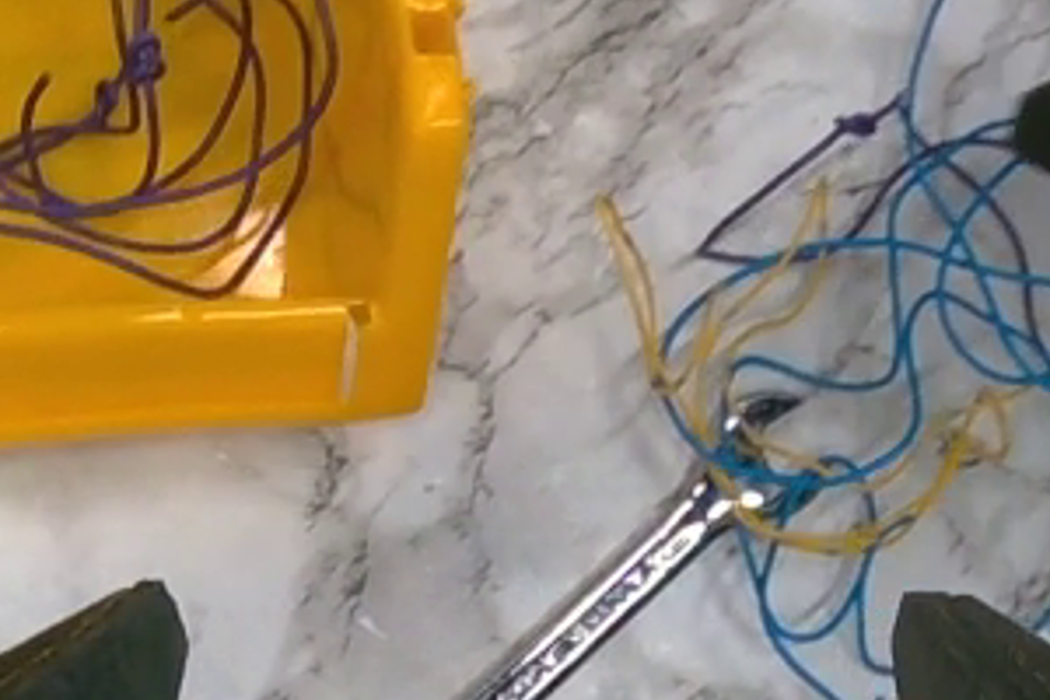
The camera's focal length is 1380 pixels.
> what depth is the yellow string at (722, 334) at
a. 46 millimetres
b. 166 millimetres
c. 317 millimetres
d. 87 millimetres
c
